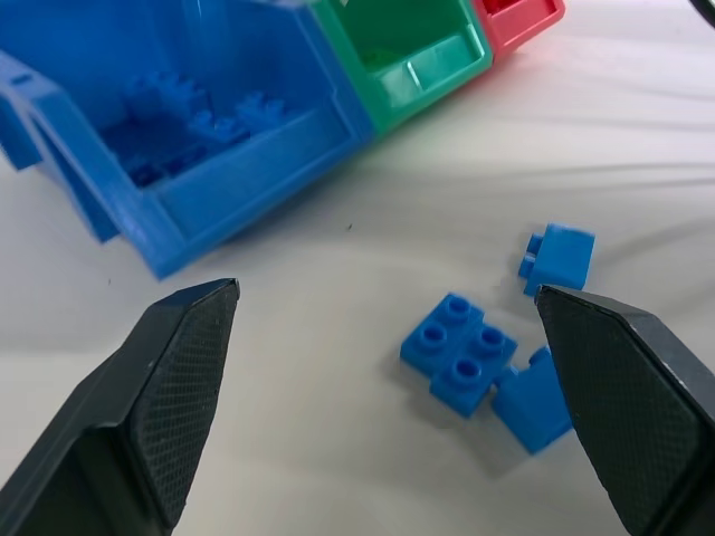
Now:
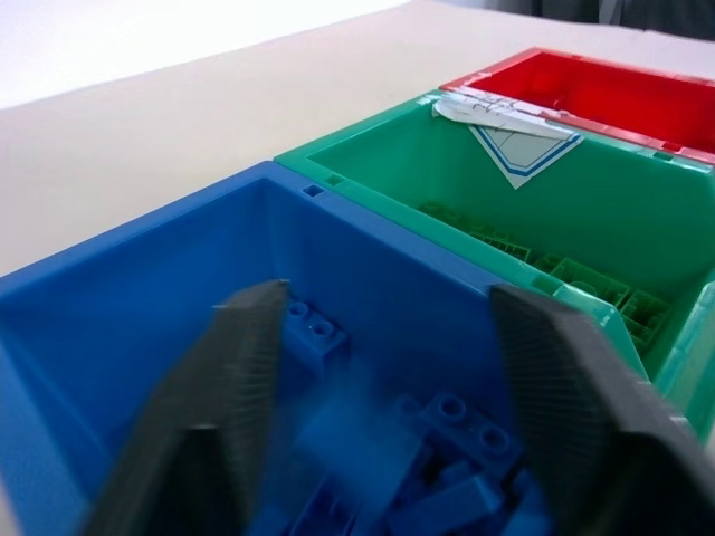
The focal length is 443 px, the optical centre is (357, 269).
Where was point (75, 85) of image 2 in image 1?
out of view
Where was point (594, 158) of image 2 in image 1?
out of view
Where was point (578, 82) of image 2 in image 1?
out of view
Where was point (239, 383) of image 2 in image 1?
on the gripper
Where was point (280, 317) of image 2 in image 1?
on the gripper
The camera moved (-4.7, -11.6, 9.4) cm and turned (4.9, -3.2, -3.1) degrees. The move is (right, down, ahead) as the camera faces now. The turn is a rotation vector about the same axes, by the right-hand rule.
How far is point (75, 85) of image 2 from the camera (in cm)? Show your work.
Match in image 1: out of view, so can't triangulate
Estimated depth ≈ 49.2 cm
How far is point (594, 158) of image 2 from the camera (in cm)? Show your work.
Match in image 1: out of view, so can't triangulate
Estimated depth ≈ 21.6 cm
